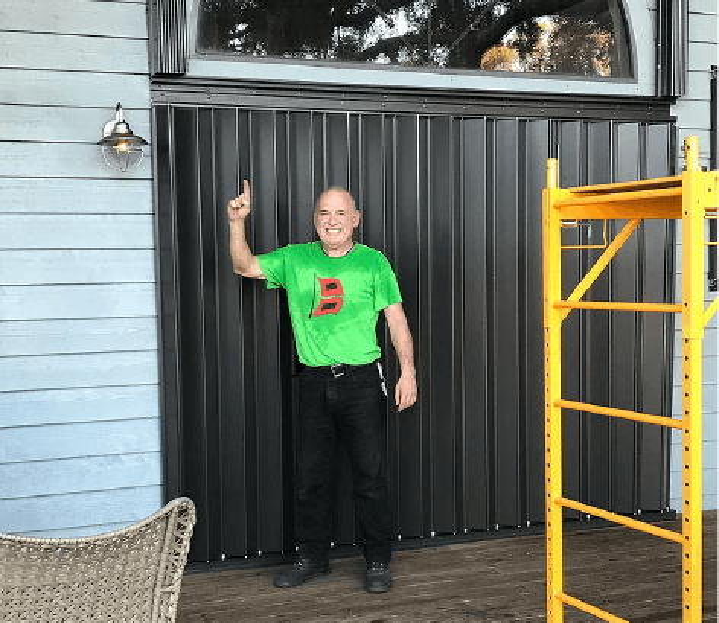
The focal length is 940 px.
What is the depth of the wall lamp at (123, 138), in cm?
389.8
